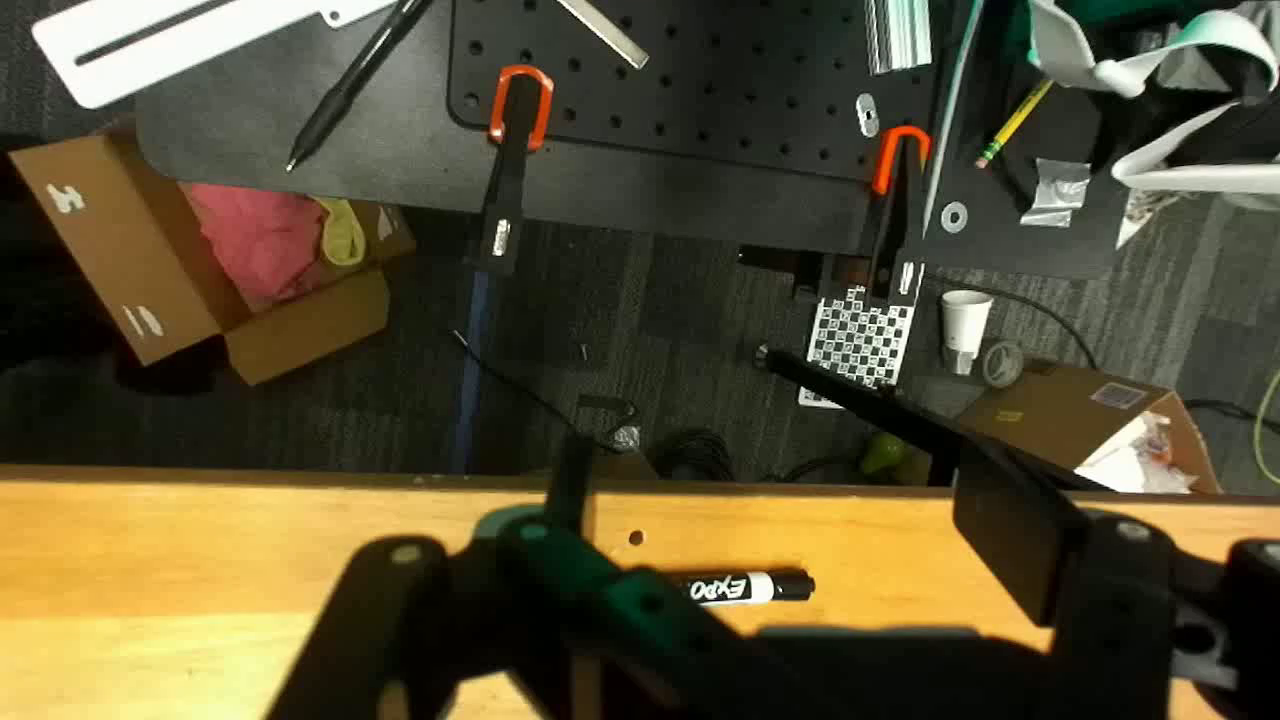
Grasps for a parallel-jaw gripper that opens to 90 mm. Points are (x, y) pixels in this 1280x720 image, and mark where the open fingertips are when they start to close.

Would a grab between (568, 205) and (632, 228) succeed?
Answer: No

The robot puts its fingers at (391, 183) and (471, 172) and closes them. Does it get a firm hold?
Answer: No

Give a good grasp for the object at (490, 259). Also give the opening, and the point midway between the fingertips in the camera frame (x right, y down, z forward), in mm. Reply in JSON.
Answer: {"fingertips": [[473, 156], [543, 181]], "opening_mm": 38, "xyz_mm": [-71, -103, 388]}

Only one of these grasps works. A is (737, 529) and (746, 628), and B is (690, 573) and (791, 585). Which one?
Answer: A

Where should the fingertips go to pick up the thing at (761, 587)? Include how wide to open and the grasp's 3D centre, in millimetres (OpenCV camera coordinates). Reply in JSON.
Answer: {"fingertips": [[744, 608], [755, 550]], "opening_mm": 37, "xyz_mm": [61, 124, 422]}

